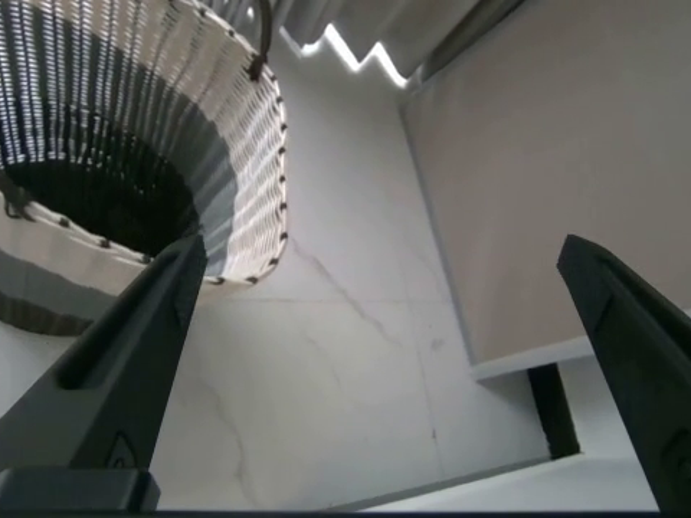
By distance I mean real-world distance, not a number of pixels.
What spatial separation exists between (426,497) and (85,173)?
2.793 feet

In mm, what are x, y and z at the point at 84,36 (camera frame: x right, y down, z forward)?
(-353, -301, 622)

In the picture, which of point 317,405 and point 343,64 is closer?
point 317,405

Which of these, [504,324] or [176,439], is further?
[504,324]

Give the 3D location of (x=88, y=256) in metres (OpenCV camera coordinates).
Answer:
(-0.236, -0.002, 0.424)

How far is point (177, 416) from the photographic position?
2.581 feet

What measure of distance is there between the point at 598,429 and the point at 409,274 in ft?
1.901

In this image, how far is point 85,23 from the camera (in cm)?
60.7

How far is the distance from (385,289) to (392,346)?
133 millimetres

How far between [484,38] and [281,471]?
111.6cm

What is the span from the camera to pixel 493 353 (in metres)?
1.122

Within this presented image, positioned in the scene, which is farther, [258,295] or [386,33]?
[386,33]

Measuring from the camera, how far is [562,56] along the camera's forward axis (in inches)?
40.61

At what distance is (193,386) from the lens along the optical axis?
817 millimetres

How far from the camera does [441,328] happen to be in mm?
1154

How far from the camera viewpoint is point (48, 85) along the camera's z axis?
687 mm

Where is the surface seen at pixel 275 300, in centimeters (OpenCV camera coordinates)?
(-14.3, 8.3, 95.6)

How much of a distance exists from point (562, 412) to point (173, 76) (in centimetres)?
115.0

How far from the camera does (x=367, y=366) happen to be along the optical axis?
3.318ft

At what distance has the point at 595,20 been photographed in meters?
0.982

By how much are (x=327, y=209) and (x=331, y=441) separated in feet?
1.685
